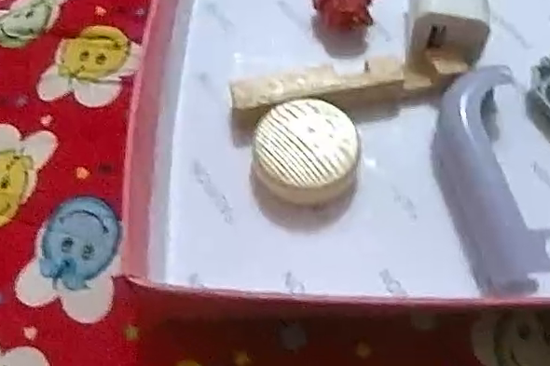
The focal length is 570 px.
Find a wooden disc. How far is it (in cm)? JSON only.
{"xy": [306, 144], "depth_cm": 15.9}
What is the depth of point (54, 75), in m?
0.176
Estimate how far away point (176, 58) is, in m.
0.172
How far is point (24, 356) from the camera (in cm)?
14.0
